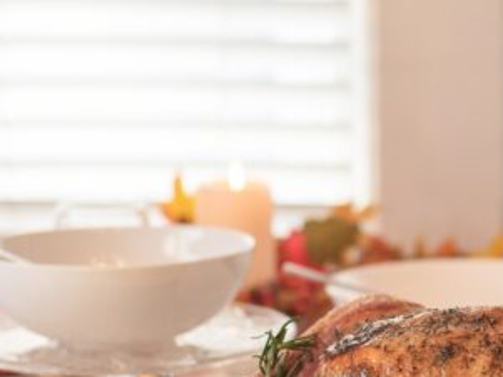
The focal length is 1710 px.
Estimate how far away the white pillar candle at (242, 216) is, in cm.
214.8
